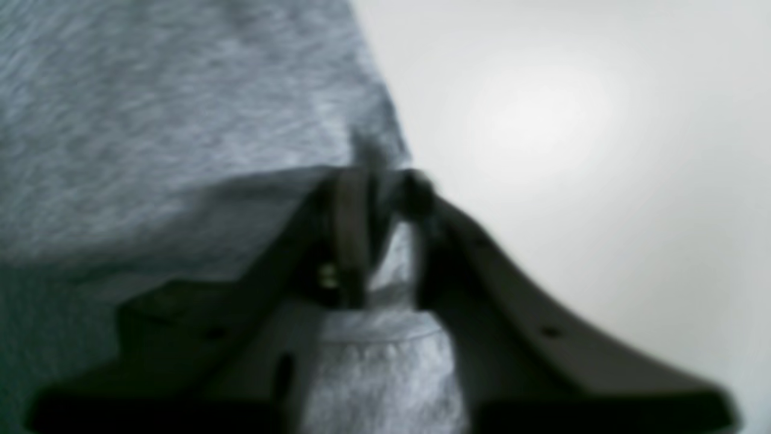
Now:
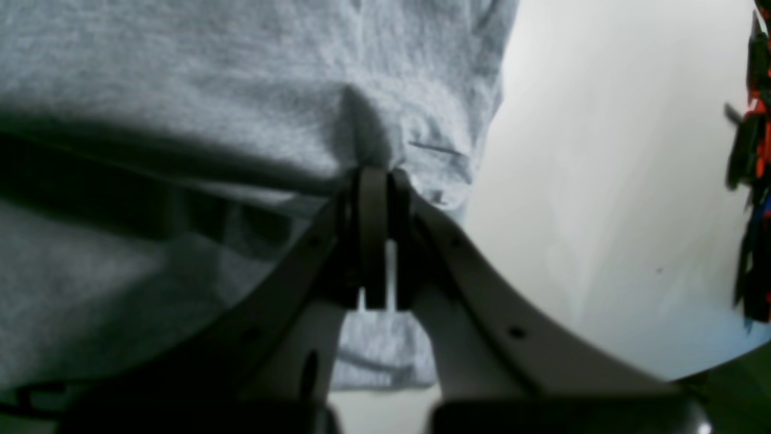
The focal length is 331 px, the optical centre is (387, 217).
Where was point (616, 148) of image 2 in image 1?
out of view
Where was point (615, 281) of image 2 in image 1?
out of view
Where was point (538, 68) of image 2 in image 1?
out of view
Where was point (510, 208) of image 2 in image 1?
out of view
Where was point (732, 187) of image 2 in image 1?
out of view
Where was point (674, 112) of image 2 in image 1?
out of view
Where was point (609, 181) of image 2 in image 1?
out of view
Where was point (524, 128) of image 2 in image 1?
out of view
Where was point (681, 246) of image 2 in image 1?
out of view
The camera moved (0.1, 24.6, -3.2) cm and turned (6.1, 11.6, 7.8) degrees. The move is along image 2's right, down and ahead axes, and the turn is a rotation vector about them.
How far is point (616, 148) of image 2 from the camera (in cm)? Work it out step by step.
Same point in image 1: out of view, so can't triangulate
Estimated depth ≈ 28.8 cm
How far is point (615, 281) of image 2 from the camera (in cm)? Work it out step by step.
Same point in image 1: out of view, so can't triangulate
Estimated depth ≈ 30.7 cm
